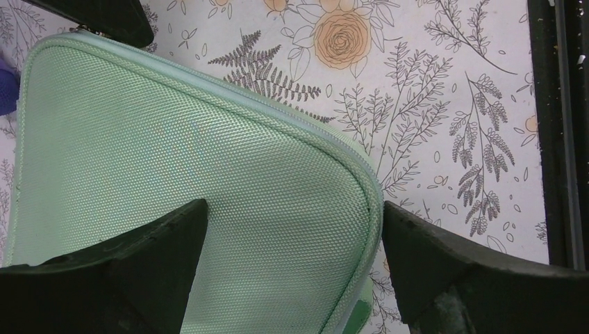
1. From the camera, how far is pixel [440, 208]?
I'd estimate 21.5cm.
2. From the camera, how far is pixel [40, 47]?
I'd estimate 16.4cm.
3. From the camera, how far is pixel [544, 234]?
I'd estimate 20.1cm.
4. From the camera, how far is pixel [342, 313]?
I'd estimate 14.4cm.
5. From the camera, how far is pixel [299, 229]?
I'd estimate 13.7cm.
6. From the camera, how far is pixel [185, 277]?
I'd estimate 12.0cm.
